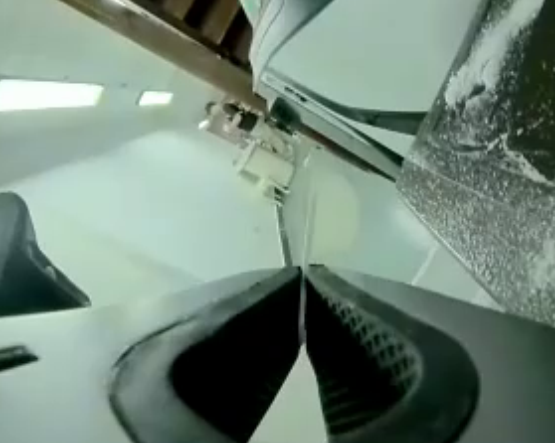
Quick one: how much further out is point (239, 122) than point (263, 94)? approximately 3.83 m
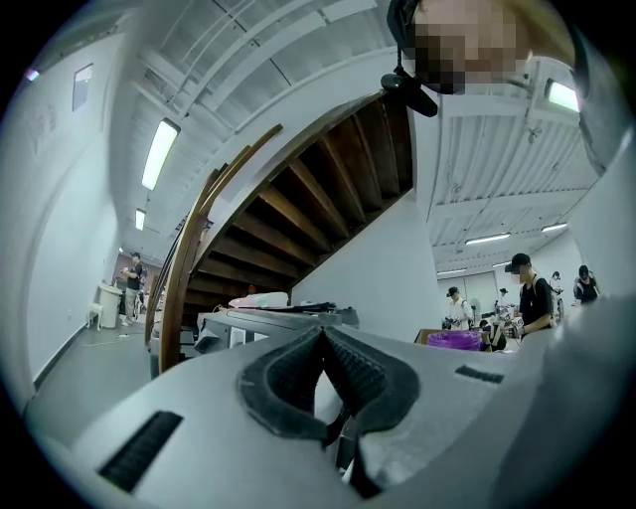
Quick one: how much further out is point (261, 276) than point (315, 212)? approximately 0.33 m
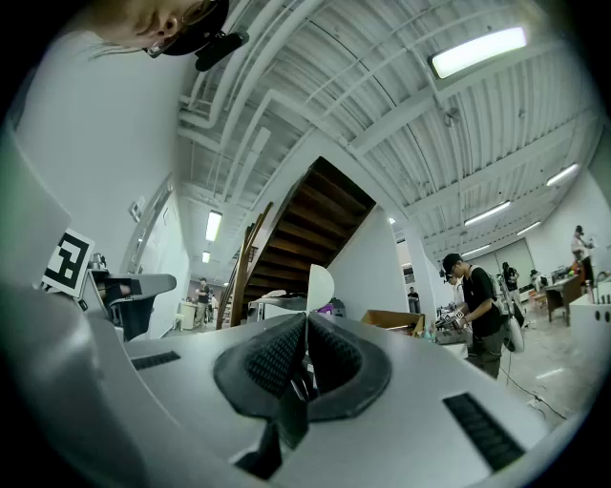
Quick one: how much further out is point (415, 264) than point (312, 115)? approximately 1.31 m
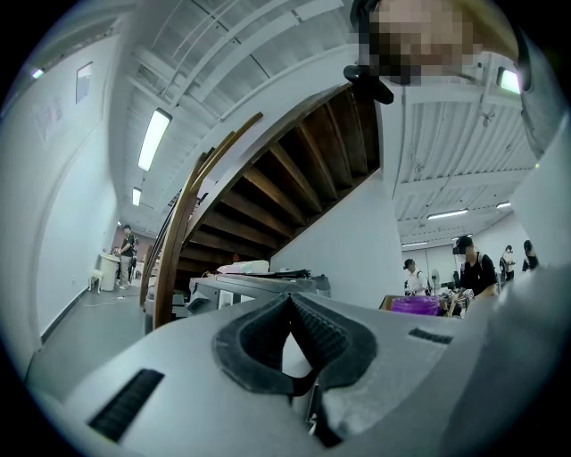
Quick one: how much further out is point (302, 235) than point (352, 162)? approximately 0.46 m
